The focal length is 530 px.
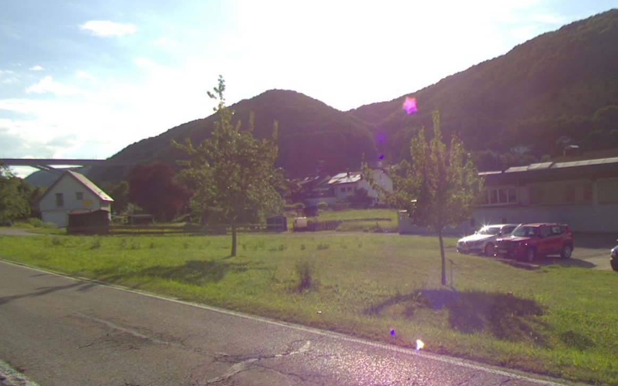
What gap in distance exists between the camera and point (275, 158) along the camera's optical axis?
22.2 metres

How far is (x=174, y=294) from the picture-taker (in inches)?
392

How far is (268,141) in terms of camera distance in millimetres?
21003

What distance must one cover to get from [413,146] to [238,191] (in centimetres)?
926

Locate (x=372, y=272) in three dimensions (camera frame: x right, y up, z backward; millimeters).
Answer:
(2098, -2546, -17374)

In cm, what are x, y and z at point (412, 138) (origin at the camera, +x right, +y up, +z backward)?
(274, 141, -1382)

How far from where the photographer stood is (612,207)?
112ft

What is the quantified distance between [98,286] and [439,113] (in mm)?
9039

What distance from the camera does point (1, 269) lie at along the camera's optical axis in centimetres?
1529

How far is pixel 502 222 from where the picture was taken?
40.5 meters

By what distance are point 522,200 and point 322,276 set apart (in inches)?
1220

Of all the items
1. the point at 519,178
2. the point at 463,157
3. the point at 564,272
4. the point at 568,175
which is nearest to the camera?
the point at 463,157

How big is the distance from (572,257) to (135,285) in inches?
820

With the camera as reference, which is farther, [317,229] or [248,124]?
[317,229]

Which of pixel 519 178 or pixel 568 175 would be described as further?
pixel 519 178

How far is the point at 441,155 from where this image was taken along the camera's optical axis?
13.6 m

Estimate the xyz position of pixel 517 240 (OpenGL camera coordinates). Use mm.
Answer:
(9292, -2058, -22736)

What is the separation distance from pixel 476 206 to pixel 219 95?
13096 millimetres

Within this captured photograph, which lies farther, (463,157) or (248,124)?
(248,124)

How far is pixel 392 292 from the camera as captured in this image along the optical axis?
11.0m

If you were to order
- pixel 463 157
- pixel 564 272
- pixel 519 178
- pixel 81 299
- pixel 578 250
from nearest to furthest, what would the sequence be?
pixel 81 299, pixel 463 157, pixel 564 272, pixel 578 250, pixel 519 178

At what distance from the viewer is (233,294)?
11.4 meters

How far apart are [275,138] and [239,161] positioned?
1.77m
